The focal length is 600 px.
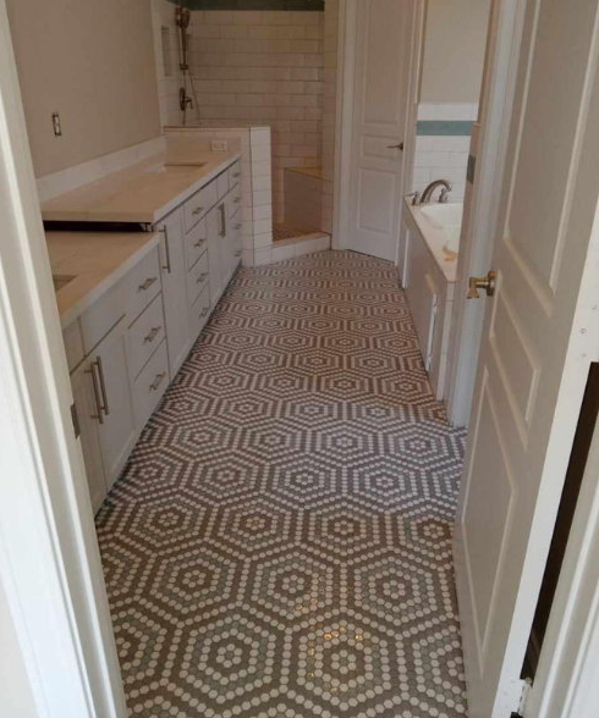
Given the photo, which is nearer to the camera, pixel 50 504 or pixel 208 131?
pixel 50 504

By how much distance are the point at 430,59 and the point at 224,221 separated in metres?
1.81

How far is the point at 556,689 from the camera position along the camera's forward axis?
101 centimetres

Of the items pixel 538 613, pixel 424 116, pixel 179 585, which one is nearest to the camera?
pixel 538 613

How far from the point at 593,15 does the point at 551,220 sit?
12.0 inches

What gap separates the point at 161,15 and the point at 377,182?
2133 millimetres

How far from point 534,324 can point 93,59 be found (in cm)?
316

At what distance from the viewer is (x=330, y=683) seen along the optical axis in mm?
1521

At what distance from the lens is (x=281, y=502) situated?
2.18 m

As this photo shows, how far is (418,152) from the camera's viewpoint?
4.41 meters

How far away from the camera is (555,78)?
3.48 ft

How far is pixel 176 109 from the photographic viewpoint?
5.17 m

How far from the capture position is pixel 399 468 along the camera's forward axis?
93.5 inches

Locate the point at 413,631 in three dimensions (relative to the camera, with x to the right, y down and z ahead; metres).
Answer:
(0.32, 0.76, 1.66)

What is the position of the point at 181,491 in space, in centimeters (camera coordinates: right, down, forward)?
(-44, 50, 225)

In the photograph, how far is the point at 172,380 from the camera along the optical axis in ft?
9.82

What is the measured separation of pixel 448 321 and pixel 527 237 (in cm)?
151

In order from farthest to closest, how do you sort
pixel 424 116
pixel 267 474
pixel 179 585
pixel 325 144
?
pixel 325 144 > pixel 424 116 > pixel 267 474 > pixel 179 585

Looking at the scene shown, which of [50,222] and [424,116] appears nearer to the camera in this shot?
[50,222]

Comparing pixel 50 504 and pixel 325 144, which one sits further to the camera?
pixel 325 144

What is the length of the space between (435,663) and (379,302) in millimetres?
2879

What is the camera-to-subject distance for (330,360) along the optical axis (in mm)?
3309

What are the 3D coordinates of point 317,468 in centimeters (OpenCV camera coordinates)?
(7, 43, 237)
